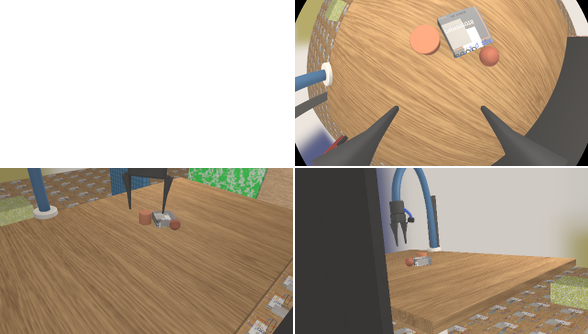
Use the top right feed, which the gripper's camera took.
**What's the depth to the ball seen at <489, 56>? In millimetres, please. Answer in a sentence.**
The ball seen at <489, 56> lies at roughly 151 mm from the camera.

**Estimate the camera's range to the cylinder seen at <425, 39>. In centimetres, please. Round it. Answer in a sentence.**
Measured from the camera, the cylinder seen at <425, 39> is 14 cm away.

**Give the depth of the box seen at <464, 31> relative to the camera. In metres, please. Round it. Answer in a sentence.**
The camera is separated from the box seen at <464, 31> by 0.15 m.

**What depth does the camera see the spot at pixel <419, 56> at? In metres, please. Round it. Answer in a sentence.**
The estimated depth of the spot at pixel <419, 56> from the camera is 0.19 m.

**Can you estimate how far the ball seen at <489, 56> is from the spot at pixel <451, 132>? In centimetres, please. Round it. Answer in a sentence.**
The straight-line distance between the spot at pixel <451, 132> and the ball seen at <489, 56> is 20 cm.

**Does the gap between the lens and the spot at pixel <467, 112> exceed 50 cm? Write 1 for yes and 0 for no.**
0

